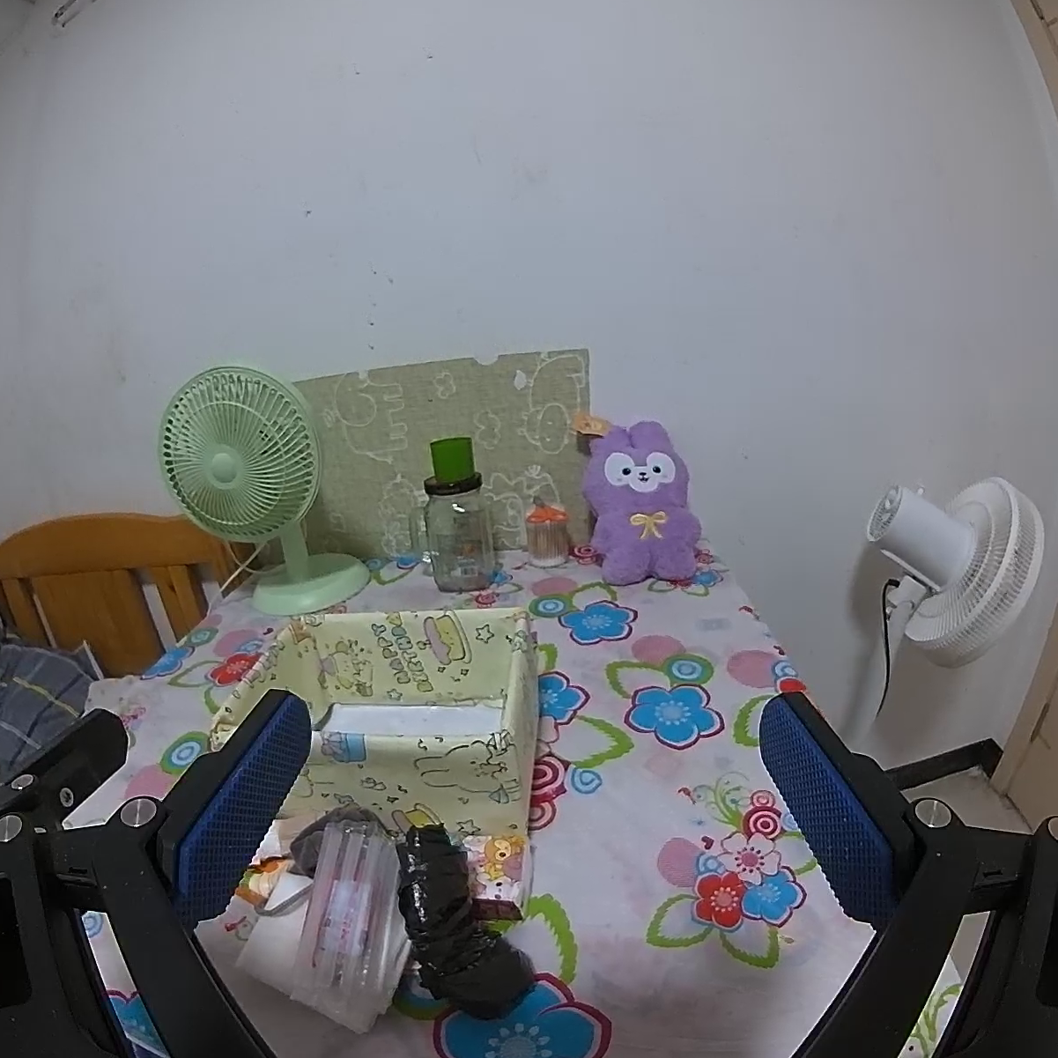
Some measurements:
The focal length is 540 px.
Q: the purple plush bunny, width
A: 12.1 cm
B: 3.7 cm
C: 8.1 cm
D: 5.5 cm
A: A: 12.1 cm
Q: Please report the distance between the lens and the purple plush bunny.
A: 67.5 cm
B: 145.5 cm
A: A: 67.5 cm
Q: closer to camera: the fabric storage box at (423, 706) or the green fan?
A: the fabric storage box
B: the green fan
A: A: the fabric storage box
